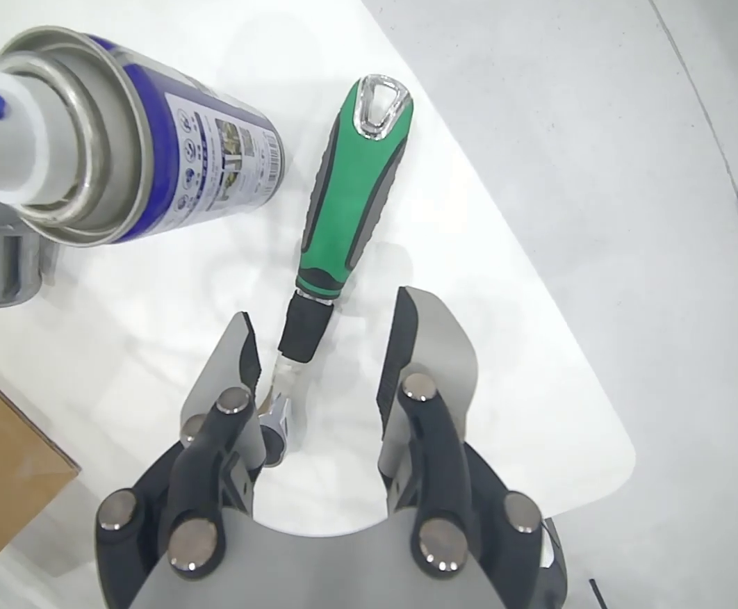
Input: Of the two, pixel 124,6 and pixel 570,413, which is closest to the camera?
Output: Pixel 124,6.
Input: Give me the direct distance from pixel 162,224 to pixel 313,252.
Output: Roughly 6.8 cm.
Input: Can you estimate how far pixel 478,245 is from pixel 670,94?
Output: Roughly 78.6 cm.
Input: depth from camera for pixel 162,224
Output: Roughly 8.3 cm.
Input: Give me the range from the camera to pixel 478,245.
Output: Roughly 16.1 cm.
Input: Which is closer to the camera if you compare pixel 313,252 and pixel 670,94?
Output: Pixel 313,252.
